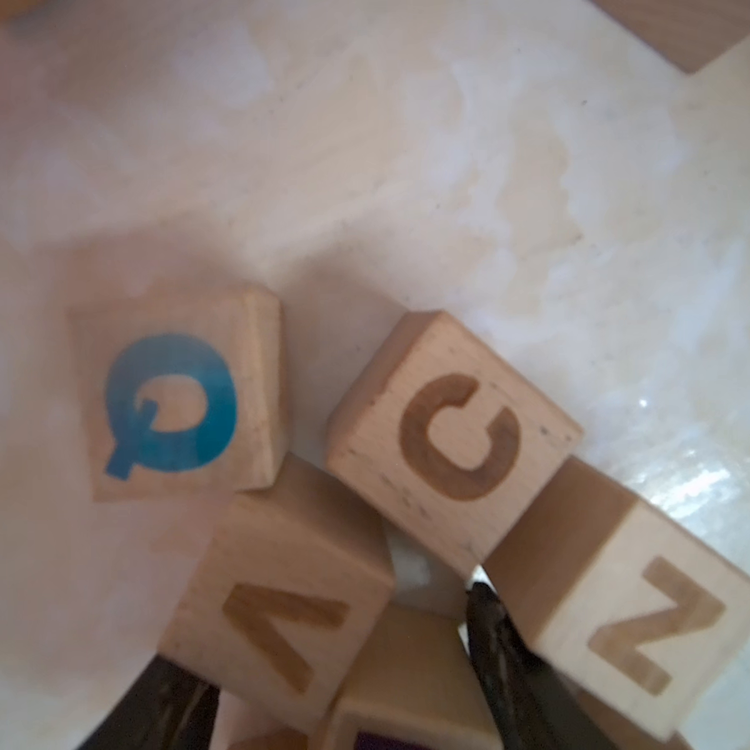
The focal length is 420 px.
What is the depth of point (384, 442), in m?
0.065
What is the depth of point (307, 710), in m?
0.070
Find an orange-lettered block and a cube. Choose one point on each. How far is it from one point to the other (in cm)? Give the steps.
Orange-lettered block: pixel (291, 584), depth ≈ 6.8 cm
Cube: pixel (449, 441), depth ≈ 6.5 cm
Gap across the image ≈ 3.3 cm
Depth gap = 6.8 − 6.5 = 0.3 cm
Straight-line distance = √(gap across the image² + depth gap²) = √(3.3² + 0.3²) = 3.3 cm
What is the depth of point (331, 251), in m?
0.091
